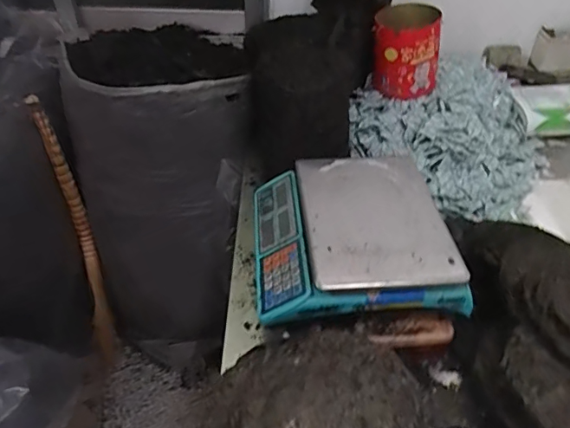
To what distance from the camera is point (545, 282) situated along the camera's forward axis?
27.85 inches

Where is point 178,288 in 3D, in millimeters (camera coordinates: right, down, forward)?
(-309, 216, 1438)

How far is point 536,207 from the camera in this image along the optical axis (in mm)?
1042

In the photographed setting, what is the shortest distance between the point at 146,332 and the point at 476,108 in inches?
44.78

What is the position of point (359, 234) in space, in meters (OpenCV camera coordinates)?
(0.117, 0.032, 0.758)

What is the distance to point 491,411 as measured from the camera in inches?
27.87

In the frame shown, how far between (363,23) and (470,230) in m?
0.591

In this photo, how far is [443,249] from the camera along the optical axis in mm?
737

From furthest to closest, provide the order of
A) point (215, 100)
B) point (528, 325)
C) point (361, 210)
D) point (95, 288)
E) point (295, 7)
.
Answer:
point (95, 288), point (295, 7), point (215, 100), point (361, 210), point (528, 325)

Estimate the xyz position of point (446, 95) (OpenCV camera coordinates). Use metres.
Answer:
(0.393, -0.287, 1.169)

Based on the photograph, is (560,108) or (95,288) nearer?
(560,108)

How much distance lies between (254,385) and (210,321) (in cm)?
93.7

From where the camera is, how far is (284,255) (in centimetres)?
78.9

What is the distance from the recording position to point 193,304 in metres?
1.463

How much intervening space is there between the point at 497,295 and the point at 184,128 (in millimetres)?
743

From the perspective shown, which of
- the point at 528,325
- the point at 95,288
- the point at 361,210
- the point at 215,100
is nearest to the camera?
the point at 528,325

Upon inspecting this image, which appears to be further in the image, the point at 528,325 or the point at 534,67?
the point at 534,67

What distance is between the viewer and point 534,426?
24.07 inches

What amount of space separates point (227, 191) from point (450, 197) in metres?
0.543

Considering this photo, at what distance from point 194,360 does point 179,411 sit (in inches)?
6.07

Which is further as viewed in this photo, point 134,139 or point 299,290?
point 134,139

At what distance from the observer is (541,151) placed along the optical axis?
1218 mm

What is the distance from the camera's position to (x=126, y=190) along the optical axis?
1275 mm
